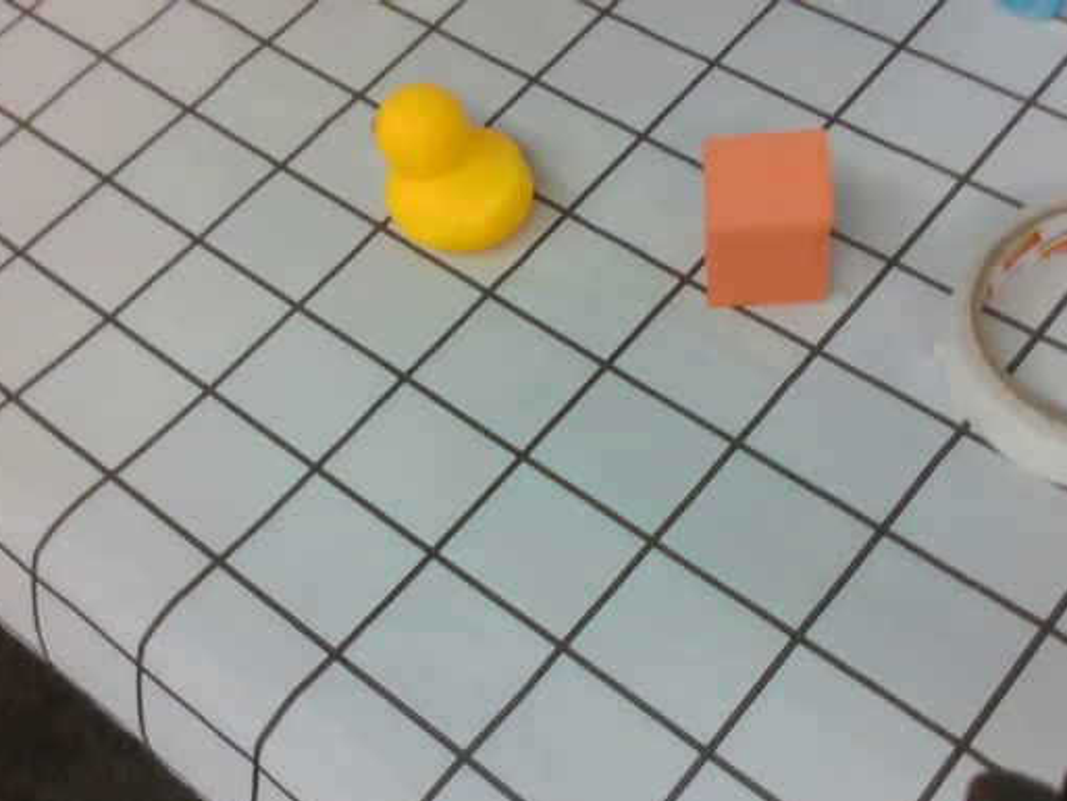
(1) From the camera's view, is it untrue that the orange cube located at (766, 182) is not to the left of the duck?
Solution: No
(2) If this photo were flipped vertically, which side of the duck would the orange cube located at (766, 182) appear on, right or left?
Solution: Right
